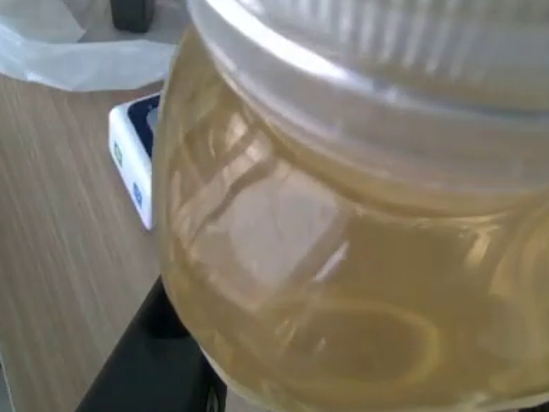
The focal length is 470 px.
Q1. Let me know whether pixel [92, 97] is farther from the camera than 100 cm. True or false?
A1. False

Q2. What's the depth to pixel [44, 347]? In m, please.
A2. 0.327 m

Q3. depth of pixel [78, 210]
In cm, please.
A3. 39.1 cm

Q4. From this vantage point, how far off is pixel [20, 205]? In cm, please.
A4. 38.4 cm

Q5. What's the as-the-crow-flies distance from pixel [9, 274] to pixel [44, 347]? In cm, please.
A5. 6.3 cm

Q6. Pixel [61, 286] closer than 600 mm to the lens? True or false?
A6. True

